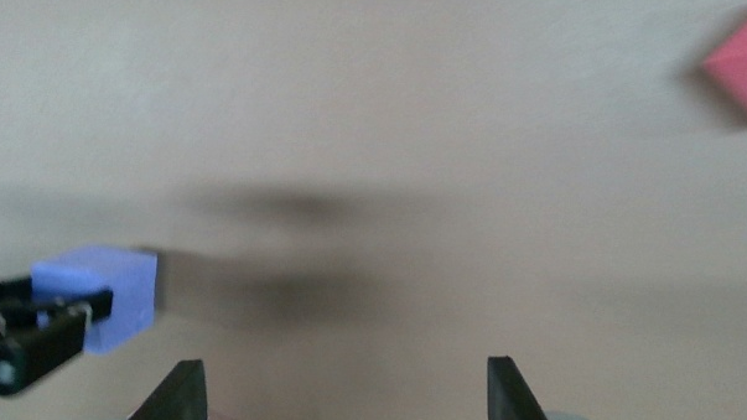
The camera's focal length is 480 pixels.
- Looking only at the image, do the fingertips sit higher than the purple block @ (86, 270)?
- No.
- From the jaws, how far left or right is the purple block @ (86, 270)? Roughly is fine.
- 20 cm left, more or less.
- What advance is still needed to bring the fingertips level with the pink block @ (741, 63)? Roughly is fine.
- I'd say 14 cm.
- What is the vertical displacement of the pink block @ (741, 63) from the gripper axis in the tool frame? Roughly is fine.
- Go 12 cm up.
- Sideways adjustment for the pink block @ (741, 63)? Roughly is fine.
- My estimate is 23 cm right.
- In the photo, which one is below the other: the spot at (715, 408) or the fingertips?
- In the photo, the spot at (715, 408) is below the fingertips.
